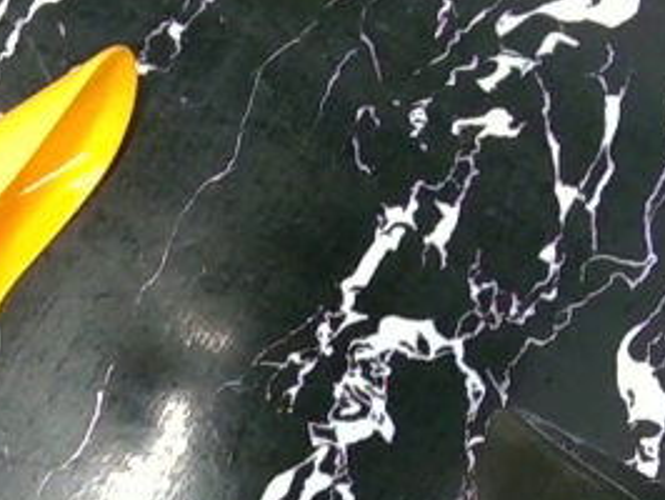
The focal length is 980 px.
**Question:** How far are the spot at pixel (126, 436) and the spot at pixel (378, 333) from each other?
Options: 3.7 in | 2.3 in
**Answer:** 3.7 in

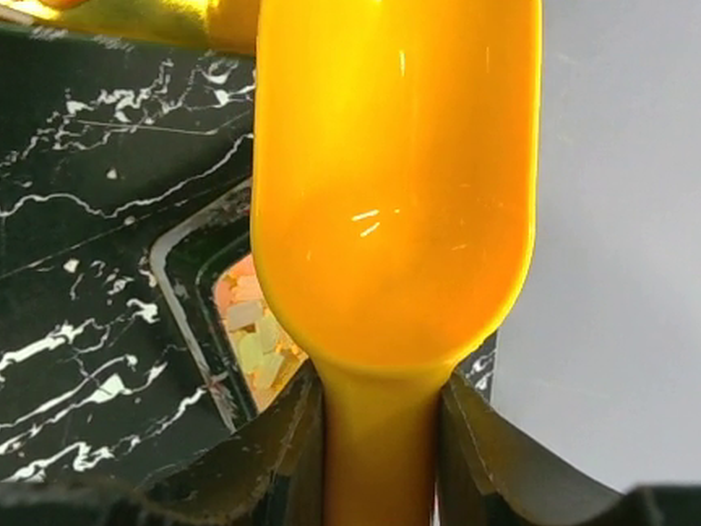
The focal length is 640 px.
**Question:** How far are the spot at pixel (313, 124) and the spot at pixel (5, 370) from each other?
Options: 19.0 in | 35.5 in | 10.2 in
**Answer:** 10.2 in

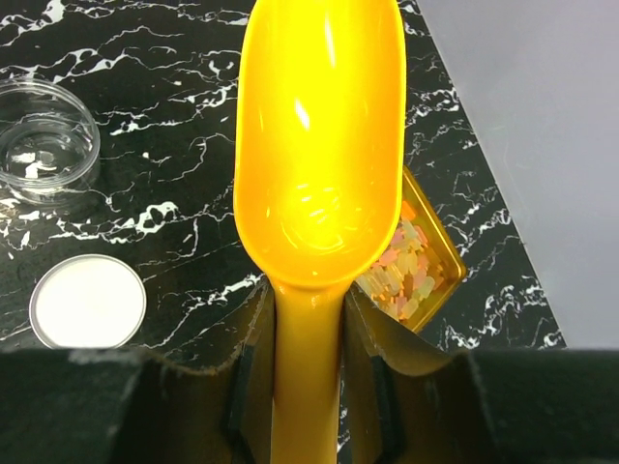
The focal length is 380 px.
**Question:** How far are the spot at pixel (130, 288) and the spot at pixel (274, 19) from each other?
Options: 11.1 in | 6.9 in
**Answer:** 11.1 in

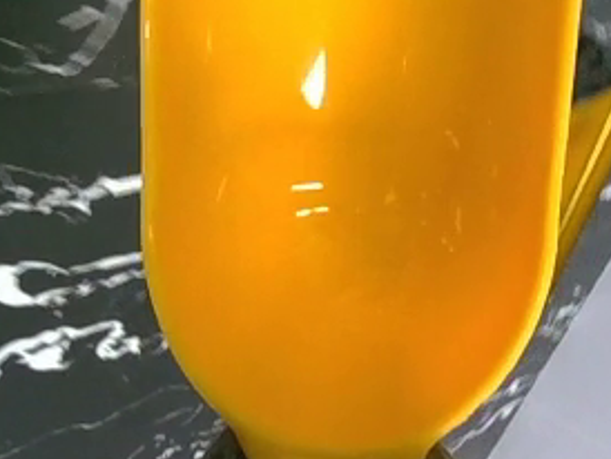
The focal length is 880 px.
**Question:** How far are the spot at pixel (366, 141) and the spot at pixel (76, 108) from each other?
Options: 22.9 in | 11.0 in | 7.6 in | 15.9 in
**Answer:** 7.6 in

